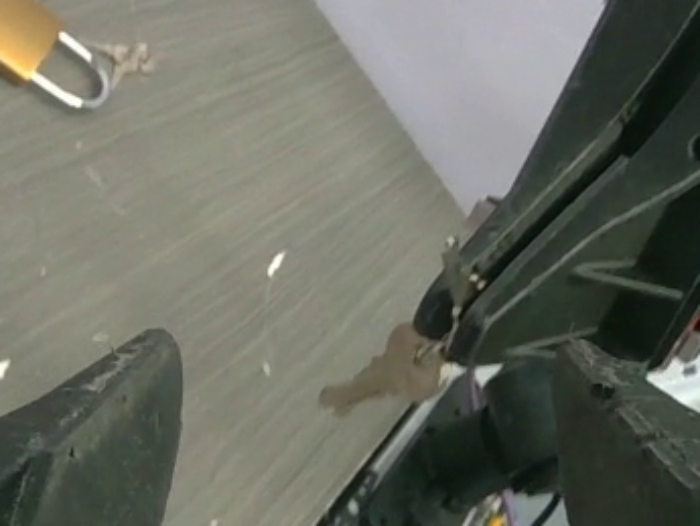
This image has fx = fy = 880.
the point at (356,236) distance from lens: 74 cm.
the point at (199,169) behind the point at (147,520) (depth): 52 cm.
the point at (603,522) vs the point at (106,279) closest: The point at (603,522).
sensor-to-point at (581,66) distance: 23 cm.
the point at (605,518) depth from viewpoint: 11 cm.
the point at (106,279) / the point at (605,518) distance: 47 cm.
